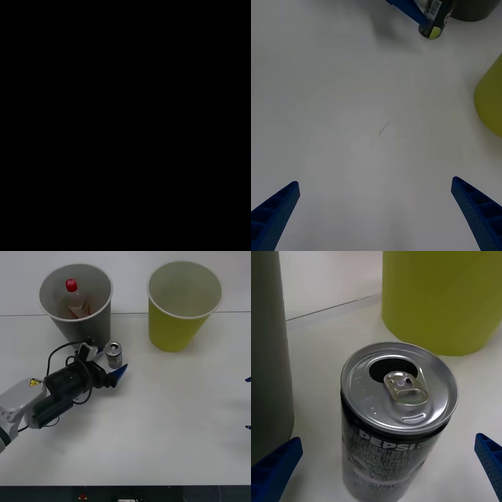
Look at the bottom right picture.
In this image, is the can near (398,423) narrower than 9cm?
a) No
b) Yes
b)
